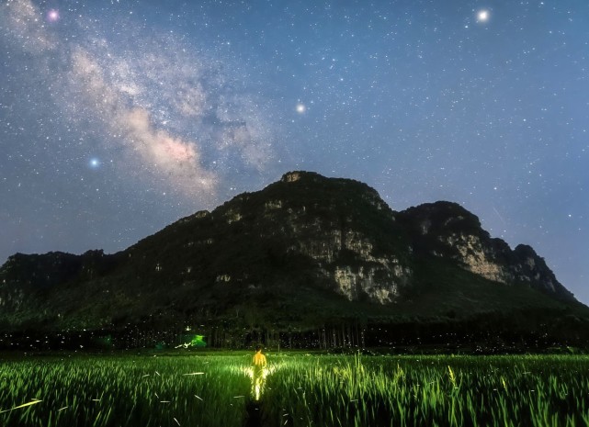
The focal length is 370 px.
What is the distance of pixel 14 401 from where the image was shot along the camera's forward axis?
17.4 feet

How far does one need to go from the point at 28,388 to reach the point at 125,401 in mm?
2491

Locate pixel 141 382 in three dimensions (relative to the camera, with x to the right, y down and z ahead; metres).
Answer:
(-3.99, 4.39, 9.66)

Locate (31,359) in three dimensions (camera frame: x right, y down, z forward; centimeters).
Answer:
(-2338, 1300, 3309)

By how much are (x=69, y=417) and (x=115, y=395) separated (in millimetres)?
2646

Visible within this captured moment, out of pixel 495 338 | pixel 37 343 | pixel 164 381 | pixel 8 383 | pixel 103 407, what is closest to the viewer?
pixel 103 407

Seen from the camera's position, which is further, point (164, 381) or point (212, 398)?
point (164, 381)

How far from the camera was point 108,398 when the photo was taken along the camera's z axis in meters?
6.02

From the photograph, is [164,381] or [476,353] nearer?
[164,381]

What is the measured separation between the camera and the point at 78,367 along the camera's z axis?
50.2ft

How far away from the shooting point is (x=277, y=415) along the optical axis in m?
8.07

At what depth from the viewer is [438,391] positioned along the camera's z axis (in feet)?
16.6

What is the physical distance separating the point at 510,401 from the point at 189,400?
20.1 ft

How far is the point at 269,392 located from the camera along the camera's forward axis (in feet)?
38.8

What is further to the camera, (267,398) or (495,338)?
(495,338)

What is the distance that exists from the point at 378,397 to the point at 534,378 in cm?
509

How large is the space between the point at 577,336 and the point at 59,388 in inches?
2613

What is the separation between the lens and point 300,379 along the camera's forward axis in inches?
367

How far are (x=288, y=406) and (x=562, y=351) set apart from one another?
42.5m

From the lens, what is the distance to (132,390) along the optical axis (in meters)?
7.97

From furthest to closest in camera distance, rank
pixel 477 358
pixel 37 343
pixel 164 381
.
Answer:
pixel 37 343, pixel 477 358, pixel 164 381

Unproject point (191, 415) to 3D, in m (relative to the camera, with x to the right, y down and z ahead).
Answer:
(-1.84, 3.62, 6.66)

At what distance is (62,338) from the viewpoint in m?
76.6
